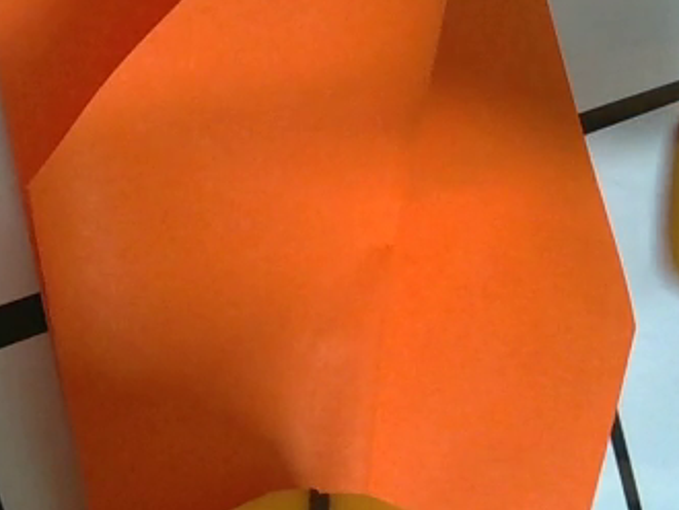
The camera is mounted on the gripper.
spatial distance the surface at (336, 397) to the surface at (513, 488) = 42 mm.
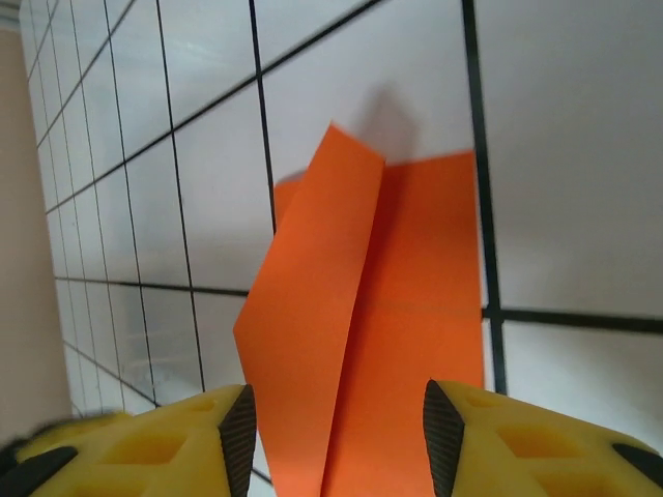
spatial distance the surface at (41, 281) to the surface at (376, 407) = 689 mm.
